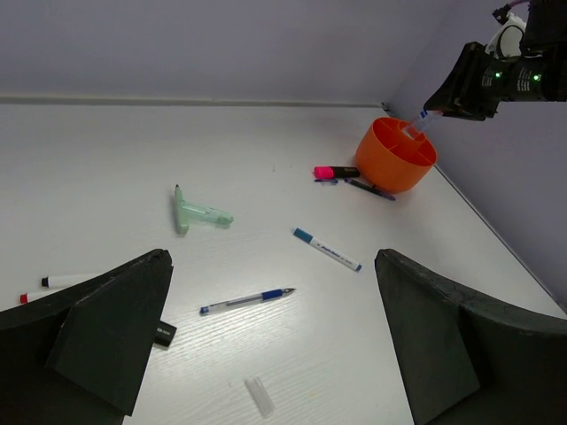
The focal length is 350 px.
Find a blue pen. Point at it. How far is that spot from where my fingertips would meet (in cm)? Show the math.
Where the fingertips would meet: pixel (272, 255), depth ~ 14.9 cm
Blue pen: pixel (248, 301), depth ~ 46.1 cm
Ahead = object depth - fingertip depth = 46.1 - 14.9 = 31.2 cm
Right of the fingertips ~ -4.4 cm
Down from the fingertips ~ 9.5 cm
Straight-line distance = sqrt(ahead**2 + right**2 + down**2) = sqrt(31.2**2 + (-4.4)**2 + 9.5**2) = 32.9 cm
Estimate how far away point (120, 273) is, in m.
0.111
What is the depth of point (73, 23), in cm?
52.6
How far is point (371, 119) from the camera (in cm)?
91.1
